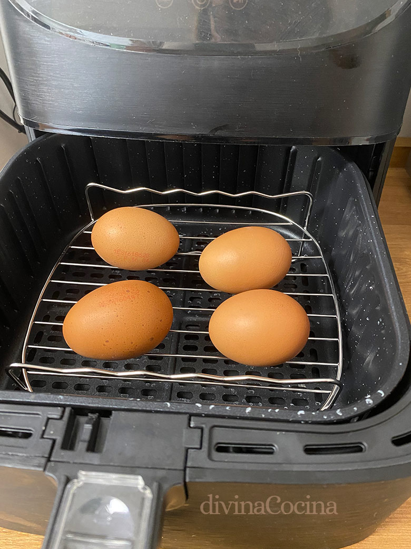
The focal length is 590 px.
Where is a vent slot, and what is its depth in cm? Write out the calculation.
Location: (245, 448)
Endpoints: (214, 447), (275, 450)
Apparent span = √((275 − 214)² + (450 − 447)²) = 61 px
Actual span ≈ 2.5 cm
Depth = focal length × actual span ÷ apparent span = 590 × 2.5 ÷ 61 = 24.2 cm
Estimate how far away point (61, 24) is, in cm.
29.0
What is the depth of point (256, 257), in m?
0.340
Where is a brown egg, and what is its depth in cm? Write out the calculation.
Location: (119, 320)
Endpoints: (63, 334), (172, 306)
Apparent span = √((172 − 63)² + (334 − 306)²) = 113 px
Actual span ≈ 6.0 cm
Depth = focal length × actual span ÷ apparent span = 590 × 6.0 ÷ 113 = 31.3 cm
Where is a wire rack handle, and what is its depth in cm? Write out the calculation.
Location: (202, 194)
Endpoints: (85, 191), (313, 199)
Apparent span = √((313 − 85)² + (199 − 191)²) = 228 px
Actual span ≈ 15.2 cm
Depth = focal length × actual span ÷ apparent span = 590 × 15.2 ÷ 228 = 39.3 cm
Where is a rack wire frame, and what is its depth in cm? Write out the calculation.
Location: (194, 378)
Endpoints: (32, 314), (336, 298)
Apparent span = √((336 − 32)² + (314 − 298)²) = 304 px
Actual span ≈ 16.8 cm
Depth = focal length × actual span ÷ apparent span = 590 × 16.8 ÷ 304 = 32.6 cm
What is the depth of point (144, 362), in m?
0.341
